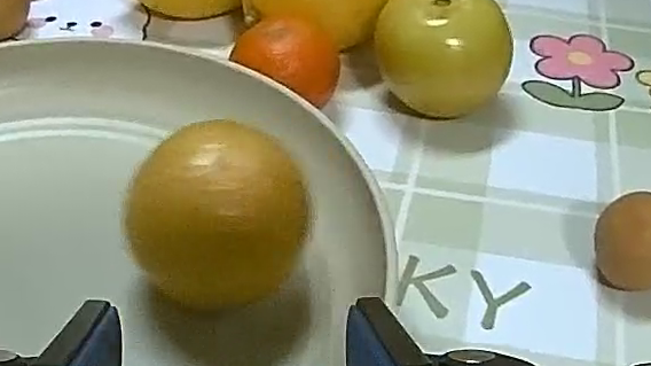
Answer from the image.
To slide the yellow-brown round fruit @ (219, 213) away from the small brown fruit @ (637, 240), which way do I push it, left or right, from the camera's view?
Left.
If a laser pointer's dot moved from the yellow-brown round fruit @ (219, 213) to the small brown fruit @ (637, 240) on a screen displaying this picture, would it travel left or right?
Right.
